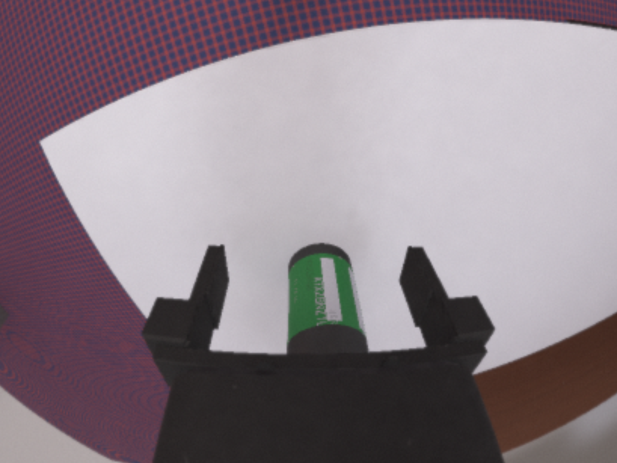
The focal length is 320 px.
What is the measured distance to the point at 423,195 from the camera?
0.26m

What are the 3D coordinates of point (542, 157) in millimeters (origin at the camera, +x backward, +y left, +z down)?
(-238, -224, -68)

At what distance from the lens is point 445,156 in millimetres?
238

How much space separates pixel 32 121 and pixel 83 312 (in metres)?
0.99

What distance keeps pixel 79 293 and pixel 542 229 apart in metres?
1.66

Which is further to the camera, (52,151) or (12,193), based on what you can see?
(12,193)

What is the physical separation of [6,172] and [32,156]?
20.7 cm

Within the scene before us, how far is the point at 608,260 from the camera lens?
0.33 meters

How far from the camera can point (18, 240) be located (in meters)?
1.02

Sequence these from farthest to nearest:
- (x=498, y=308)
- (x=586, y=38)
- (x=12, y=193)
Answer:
(x=12, y=193) > (x=498, y=308) > (x=586, y=38)

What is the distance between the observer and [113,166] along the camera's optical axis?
23.0 cm

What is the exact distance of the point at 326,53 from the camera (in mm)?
191

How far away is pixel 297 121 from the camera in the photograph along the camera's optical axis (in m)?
0.22

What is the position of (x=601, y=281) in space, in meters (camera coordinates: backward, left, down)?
(-0.360, -0.485, 0.088)

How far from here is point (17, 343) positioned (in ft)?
5.14

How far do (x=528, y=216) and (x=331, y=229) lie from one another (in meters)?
0.21

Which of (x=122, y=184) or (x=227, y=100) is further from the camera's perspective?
(x=122, y=184)
